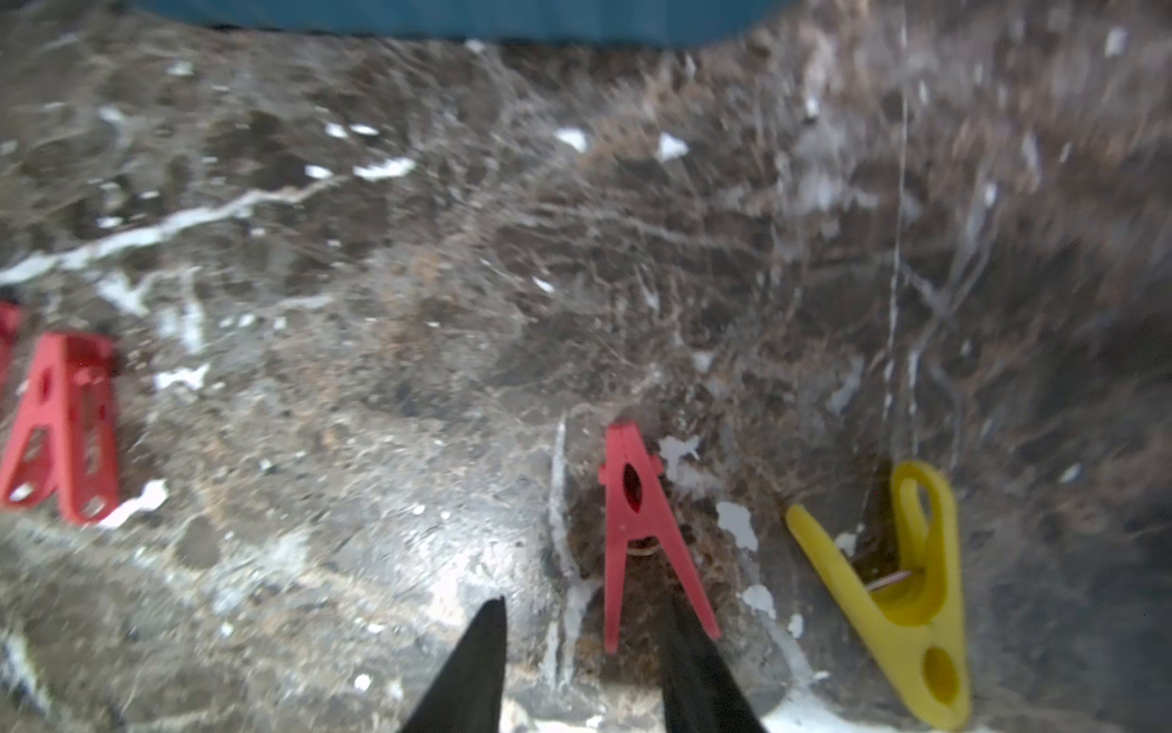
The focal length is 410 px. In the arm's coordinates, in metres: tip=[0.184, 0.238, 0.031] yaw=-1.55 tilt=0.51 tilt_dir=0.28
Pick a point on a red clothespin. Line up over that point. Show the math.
Red clothespin: at (628, 507)
Going straight down, the gripper lands at: (593, 568)
Error right in the picture ≈ 0.010 m
Error up in the picture ≈ 0.020 m
Picture right, in the arm's axes = (cos(yaw), sin(yaw)) = (cos(-1.55), sin(-1.55)) = (0.021, -1.000)
Picture up, in the arm's axes = (-sin(yaw), cos(yaw)) = (1.000, 0.021)
Move = error right × picture right + error up × picture up = 0.010 × (0.021, -1.000) + 0.020 × (1.000, 0.021) = (0.020, -0.010) m
Target = tip + move = (0.184, 0.238) + (0.020, -0.010) = (0.204, 0.228) m
Length of the move = √(0.020² + (-0.010)²) = 0.022 m
Lined up to begin with (within 0.02 m)? 0.022 ≥ 0.02, so no
